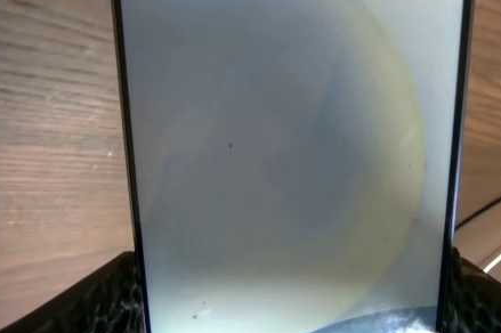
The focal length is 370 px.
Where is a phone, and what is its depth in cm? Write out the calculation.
Location: (292, 34)
Edge pixels: (126, 141), (460, 141)
Size in pixels = 460 - 126 = 334 px
Physical size ~ 7.4 cm
Depth = focal length * physical size / size in pixels = 370 * 7.4 / 334 = 8.2 cm
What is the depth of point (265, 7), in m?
0.075
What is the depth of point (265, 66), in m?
0.078
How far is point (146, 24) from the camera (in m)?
0.075
